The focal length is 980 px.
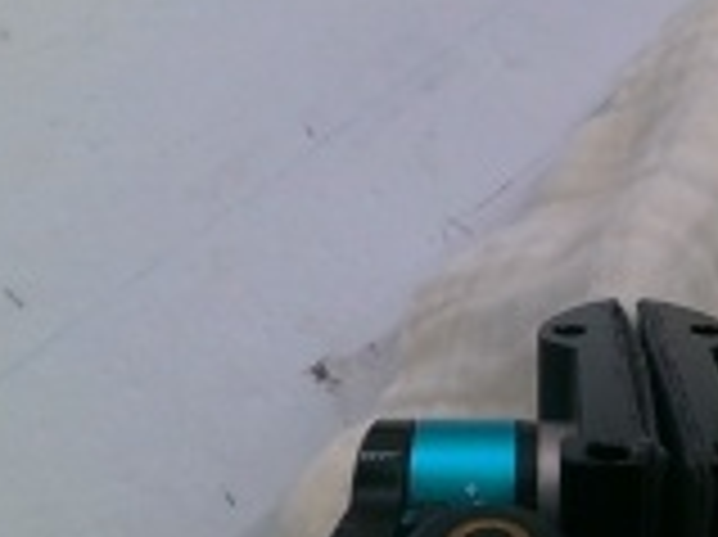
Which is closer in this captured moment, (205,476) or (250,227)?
(205,476)

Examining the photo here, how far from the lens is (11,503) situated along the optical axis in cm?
16.5

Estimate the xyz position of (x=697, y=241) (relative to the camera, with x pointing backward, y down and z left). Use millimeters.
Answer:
(-138, -4, -49)

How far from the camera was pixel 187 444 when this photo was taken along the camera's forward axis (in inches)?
6.69

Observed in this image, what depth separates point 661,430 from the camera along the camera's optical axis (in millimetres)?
86

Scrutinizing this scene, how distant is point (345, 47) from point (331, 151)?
0.103 ft

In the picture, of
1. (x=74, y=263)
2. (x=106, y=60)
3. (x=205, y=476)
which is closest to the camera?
(x=205, y=476)

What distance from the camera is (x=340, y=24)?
232 millimetres

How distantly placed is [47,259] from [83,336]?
1.9 cm

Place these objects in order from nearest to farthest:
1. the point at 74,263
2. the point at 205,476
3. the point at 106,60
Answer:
the point at 205,476
the point at 74,263
the point at 106,60

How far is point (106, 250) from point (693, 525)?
5.61 inches

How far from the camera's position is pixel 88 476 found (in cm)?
16.7

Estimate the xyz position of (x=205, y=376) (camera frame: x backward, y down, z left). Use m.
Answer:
(-0.177, 0.019, 0.026)

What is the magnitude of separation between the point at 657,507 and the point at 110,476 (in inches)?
4.34

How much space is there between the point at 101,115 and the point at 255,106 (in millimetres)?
31

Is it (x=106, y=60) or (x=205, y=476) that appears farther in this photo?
(x=106, y=60)

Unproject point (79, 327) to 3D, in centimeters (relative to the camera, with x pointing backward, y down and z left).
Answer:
(-18.5, 1.1, 4.8)

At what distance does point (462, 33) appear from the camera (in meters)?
0.229

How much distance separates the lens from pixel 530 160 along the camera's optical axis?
0.205m

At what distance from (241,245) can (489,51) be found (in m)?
0.075

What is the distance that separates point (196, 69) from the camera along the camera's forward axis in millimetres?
224

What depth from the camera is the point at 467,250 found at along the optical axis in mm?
186
